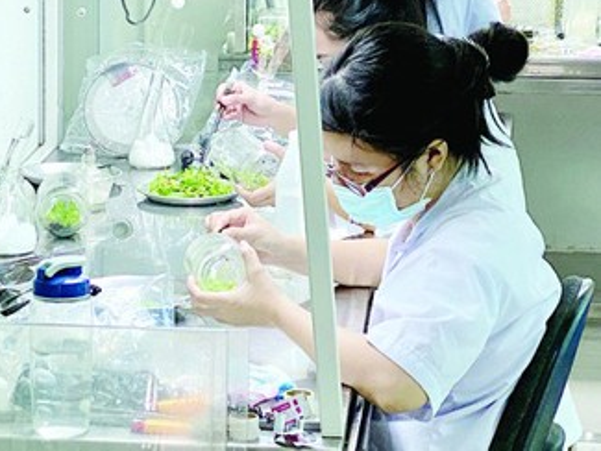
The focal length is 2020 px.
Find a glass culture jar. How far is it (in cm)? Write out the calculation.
Position in the image: (61, 206)
Endpoints: (60, 174), (63, 237)
Apparent size = √((63 - 60)² + (237 - 174)²) = 63 px
Physical size ≈ 11.9 cm
Depth = focal length · physical size / apparent size = 2020 · 11.9 / 63 = 381.6 cm
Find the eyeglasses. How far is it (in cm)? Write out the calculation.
Position in the image: (354, 183)
Endpoints: (328, 176), (394, 170)
Apparent size = √((394 - 328)² + (176 - 170)²) = 66 px
Physical size ≈ 11.1 cm
Depth = focal length · physical size / apparent size = 2020 · 11.1 / 66 = 339.7 cm
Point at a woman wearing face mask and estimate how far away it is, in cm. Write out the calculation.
Position in the image: (437, 250)
Endpoints: (407, 24), (433, 446)
Apparent size = √((433 - 407)² + (446 - 24)²) = 423 px
Physical size ≈ 68.7 cm
Depth = focal length · physical size / apparent size = 2020 · 68.7 / 423 = 328.1 cm
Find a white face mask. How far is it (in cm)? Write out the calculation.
Position in the image: (380, 204)
Endpoints: (341, 206), (429, 200)
Apparent size = √((429 - 341)² + (206 - 200)²) = 88 px
Physical size ≈ 14.8 cm
Depth = focal length · physical size / apparent size = 2020 · 14.8 / 88 = 339.7 cm
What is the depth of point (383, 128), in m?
3.262
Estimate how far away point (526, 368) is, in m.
3.294
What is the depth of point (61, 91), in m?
4.297
